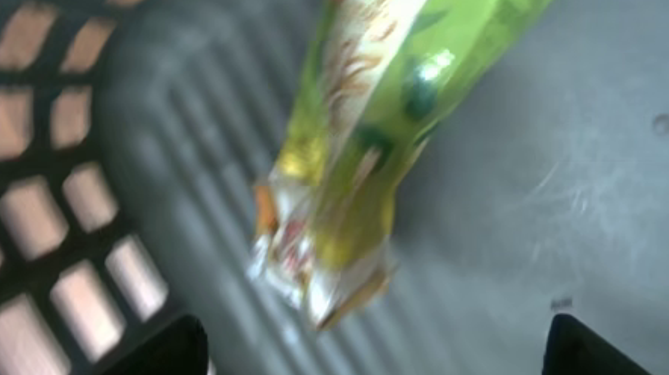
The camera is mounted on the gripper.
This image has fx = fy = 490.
Ignoring sideways offset, the green plastic packet at (380,92) is ahead of the fingertips along the gripper's pointing direction by 35 millimeters.
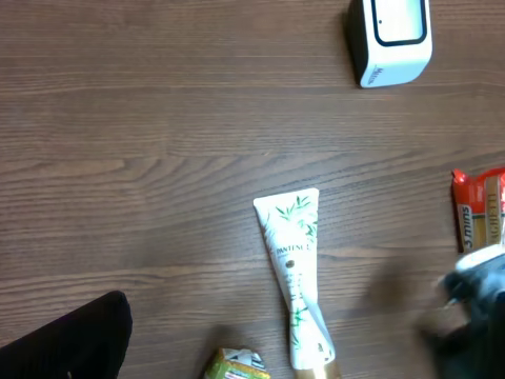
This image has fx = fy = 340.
Ignoring sideways offset, the red bar at (479,200) is ahead of the fingertips along the gripper's pointing direction by 291 millimeters.
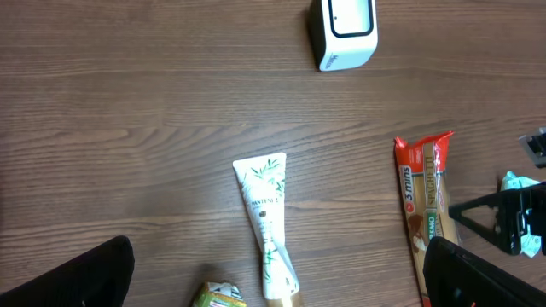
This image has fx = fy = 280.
Ignoring sideways offset, the scanner at (343,31) is ahead of the fingertips along the gripper's pointing direction by 382 millimeters.
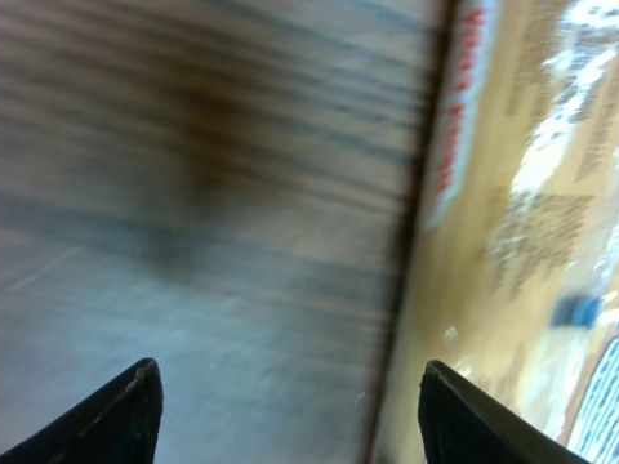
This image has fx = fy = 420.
Ignoring sideways offset, the noodle packet at (525,193) is ahead of the fingertips along the gripper's pointing direction by 42 millimeters.
